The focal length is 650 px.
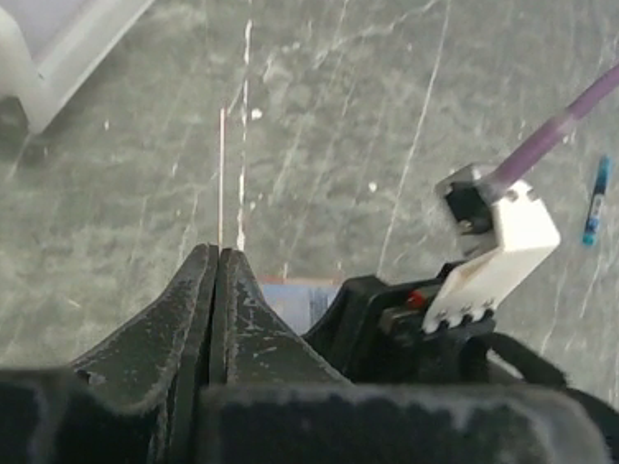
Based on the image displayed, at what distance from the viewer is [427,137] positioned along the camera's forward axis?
52.8 centimetres

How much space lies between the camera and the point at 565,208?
0.660 metres

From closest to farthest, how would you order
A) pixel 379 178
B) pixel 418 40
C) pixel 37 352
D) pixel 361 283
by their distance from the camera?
pixel 361 283, pixel 37 352, pixel 379 178, pixel 418 40

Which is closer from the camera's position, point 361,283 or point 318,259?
point 361,283

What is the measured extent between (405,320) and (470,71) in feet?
1.188

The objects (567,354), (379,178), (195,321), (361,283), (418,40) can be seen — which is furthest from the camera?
(567,354)

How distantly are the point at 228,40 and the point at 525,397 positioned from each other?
1.298 feet

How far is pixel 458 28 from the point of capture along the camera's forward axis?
22.62 inches

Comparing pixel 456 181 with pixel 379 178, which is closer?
pixel 456 181

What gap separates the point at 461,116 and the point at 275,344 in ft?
1.654

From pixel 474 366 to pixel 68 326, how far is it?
7.71 inches

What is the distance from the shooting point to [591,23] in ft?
2.465

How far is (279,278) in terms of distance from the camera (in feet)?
1.355

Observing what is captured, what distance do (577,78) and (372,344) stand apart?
541 mm

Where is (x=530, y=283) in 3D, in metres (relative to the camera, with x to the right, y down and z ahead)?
(0.197, 0.045, 0.604)

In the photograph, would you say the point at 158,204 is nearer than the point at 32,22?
No

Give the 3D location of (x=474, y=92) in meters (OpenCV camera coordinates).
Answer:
(0.146, -0.124, 0.579)

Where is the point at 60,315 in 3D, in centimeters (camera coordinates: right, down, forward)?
(-12.6, 4.2, 31.8)

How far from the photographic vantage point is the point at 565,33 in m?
0.707

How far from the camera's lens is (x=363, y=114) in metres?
0.480

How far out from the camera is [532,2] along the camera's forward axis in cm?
66.6

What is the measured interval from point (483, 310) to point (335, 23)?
25.3cm

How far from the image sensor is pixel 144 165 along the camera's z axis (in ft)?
1.169
